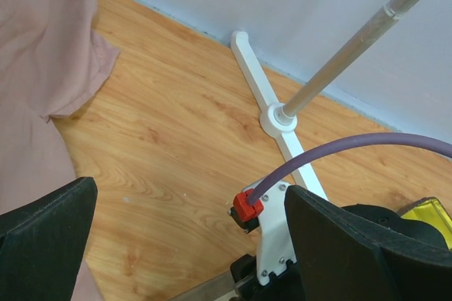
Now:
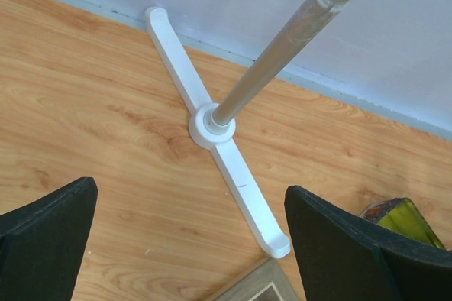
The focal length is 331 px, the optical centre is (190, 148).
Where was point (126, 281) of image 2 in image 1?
[210, 221]
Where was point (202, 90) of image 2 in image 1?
[272, 93]
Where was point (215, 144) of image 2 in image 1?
[281, 132]
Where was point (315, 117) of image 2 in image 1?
[355, 130]
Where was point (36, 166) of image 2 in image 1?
[150, 126]
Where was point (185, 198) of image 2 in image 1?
[256, 170]
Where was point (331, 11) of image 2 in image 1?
[394, 18]
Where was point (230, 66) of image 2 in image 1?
[290, 82]
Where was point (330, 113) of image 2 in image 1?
[367, 129]
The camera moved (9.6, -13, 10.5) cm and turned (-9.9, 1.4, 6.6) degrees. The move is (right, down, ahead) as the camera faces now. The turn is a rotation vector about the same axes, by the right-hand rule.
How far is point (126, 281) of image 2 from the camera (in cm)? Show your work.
In image 1: (210, 221)
Lens distortion: small
Corrected for the turn = (210, 221) rotated by (9.9, -1.4, -6.6) degrees = (206, 160)
Disparity in y = 160 - 281 = -121 px
Pixels from centre = 160 - 148 = 12 px
Depth = (focal length × move down - pixels from centre × move ahead) / disparity = (331 × (-13) - 12 × 10.5) / (-121) = (-4303 - 126) / (-121) = -4429 / (-121) = 36.6 cm
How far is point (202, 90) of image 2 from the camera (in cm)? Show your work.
In image 1: (272, 93)
Lens distortion: small
Corrected for the turn = (272, 93) rotated by (9.9, -1.4, -6.6) degrees = (257, 23)
Disparity in y = 23 - 90 = -67 px
Pixels from centre = 23 - 148 = -125 px
Depth = (focal length × move down - pixels from centre × move ahead) / disparity = (331 × (-13) - (-125) × 10.5) / (-67) = (-4303 - (-1312.5)) / (-67) = -2990.5 / (-67) = 44.6 cm
